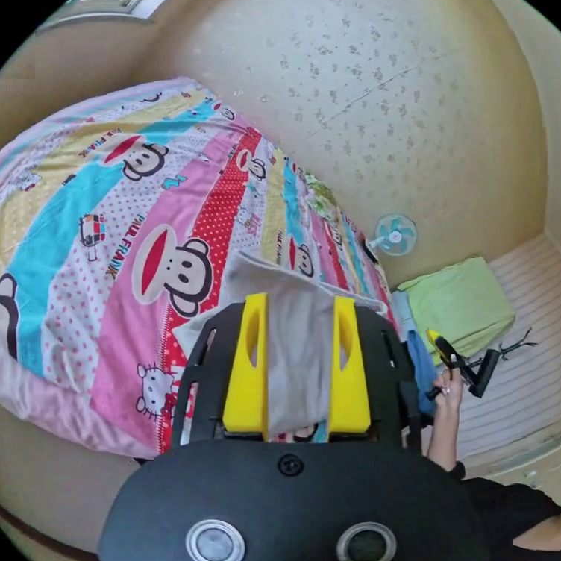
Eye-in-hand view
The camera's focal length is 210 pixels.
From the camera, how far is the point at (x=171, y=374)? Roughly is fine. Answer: About 11 inches.
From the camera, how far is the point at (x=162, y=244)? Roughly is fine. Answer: About 15 inches.
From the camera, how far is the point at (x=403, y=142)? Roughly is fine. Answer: About 43 inches.
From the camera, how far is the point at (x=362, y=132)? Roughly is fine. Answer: About 44 inches.
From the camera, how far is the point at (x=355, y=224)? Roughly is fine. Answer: About 64 inches.
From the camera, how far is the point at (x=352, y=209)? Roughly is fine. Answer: About 60 inches.
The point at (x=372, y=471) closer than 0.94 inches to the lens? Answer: Nope.
